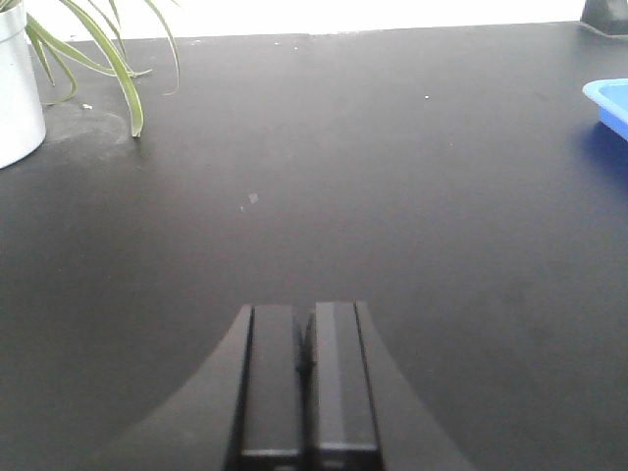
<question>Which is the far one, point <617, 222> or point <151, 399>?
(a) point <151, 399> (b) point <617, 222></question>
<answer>(b) point <617, 222></answer>
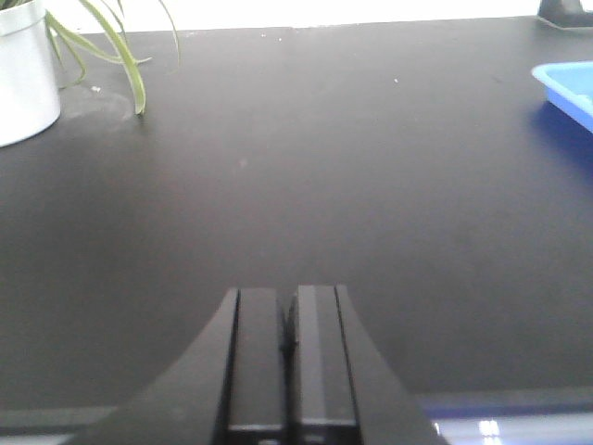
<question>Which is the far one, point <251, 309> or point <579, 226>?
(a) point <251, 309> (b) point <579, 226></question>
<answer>(b) point <579, 226></answer>
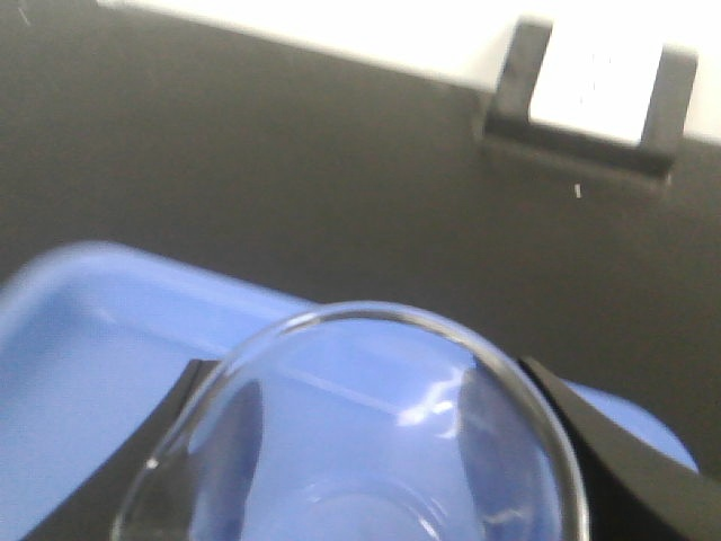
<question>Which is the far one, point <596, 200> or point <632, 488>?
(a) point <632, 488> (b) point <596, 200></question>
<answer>(b) point <596, 200></answer>
